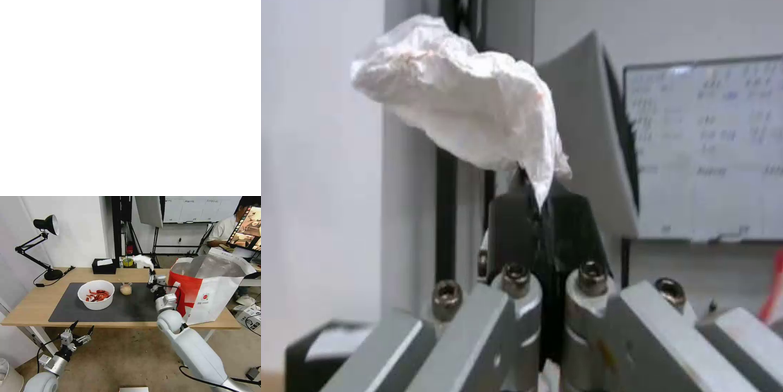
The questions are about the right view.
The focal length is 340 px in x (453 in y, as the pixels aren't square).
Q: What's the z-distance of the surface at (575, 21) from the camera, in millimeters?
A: 2753 mm
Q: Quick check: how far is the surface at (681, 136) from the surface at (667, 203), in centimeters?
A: 38.5 cm
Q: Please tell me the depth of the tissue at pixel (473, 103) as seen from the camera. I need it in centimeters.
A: 13.6 cm
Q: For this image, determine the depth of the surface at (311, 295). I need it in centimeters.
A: 69.1 cm
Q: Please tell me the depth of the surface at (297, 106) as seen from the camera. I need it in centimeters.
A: 70.0 cm
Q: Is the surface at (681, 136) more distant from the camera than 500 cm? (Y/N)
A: N
